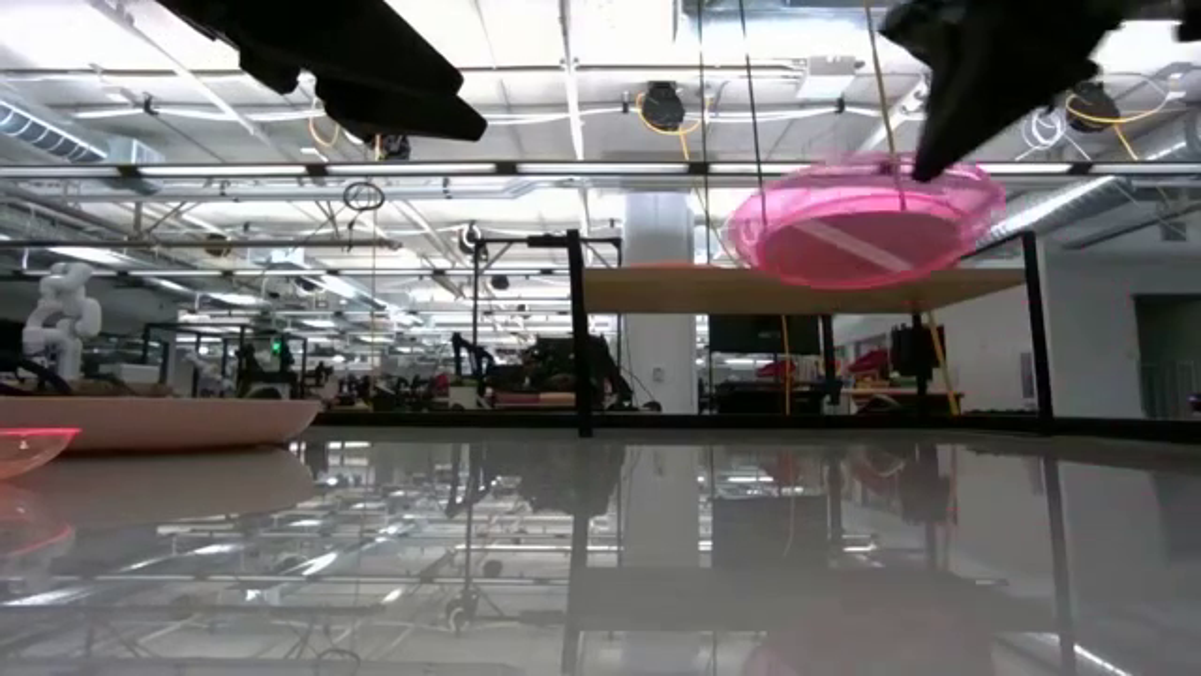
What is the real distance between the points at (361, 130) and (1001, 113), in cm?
31.9
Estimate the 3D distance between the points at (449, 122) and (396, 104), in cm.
3.0
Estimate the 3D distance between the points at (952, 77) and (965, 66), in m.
0.015
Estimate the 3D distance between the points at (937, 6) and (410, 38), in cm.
29.4
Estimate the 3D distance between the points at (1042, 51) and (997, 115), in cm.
3.0
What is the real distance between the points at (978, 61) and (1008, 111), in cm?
3.0
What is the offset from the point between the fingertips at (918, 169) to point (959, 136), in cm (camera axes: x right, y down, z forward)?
1.3, -1.3, -1.4
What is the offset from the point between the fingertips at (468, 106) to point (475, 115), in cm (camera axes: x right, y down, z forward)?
-0.2, -0.5, 2.5
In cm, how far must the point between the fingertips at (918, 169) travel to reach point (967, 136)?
2.5
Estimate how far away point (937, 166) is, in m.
0.310
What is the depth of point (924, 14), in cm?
36.2
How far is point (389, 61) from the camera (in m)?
0.238
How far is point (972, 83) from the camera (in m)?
0.288
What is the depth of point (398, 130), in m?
0.308
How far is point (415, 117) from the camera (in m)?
0.300
